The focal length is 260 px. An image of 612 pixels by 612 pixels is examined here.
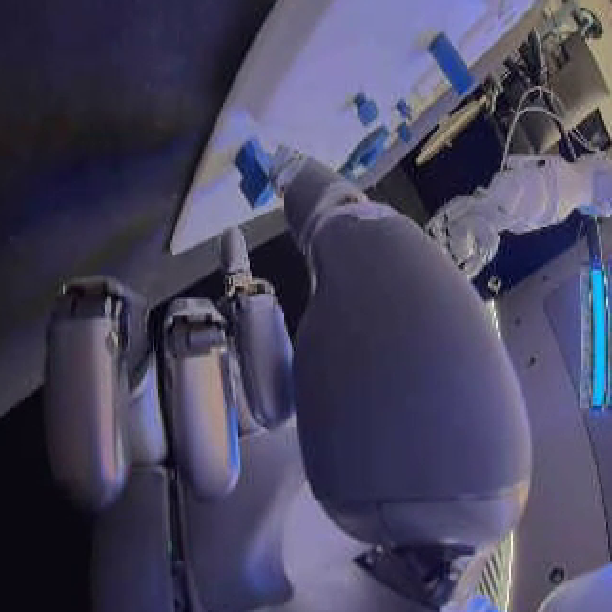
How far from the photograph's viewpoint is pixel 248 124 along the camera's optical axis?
0.110 m

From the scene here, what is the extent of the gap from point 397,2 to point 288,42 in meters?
0.055

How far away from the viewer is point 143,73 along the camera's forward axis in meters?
0.056

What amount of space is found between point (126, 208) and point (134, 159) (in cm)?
2.8

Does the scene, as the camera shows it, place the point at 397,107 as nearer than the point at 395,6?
No

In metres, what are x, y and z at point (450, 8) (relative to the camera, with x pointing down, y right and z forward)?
(-0.146, 0.092, 0.100)

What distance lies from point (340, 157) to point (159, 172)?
201 mm

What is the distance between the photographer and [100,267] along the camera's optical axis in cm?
12.1

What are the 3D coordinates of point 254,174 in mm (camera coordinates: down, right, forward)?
(-54, -26, 122)

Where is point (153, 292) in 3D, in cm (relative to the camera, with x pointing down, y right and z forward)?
(-0.7, -14.3, 21.6)

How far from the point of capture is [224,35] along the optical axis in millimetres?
64

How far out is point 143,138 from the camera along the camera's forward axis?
0.256 feet

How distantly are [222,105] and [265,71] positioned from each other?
0.076 ft

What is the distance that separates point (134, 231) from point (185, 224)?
0.036m

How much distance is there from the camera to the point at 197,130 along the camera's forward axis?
0.096 meters

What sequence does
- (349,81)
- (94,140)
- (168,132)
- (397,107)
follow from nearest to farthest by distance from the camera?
(94,140) < (168,132) < (349,81) < (397,107)

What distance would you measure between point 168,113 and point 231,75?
28 millimetres

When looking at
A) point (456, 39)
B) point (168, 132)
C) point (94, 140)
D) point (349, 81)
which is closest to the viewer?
point (94, 140)

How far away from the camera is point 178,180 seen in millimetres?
115

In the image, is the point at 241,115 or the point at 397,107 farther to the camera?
the point at 397,107

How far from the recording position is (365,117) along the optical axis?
131mm

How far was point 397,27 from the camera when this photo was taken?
9.4cm
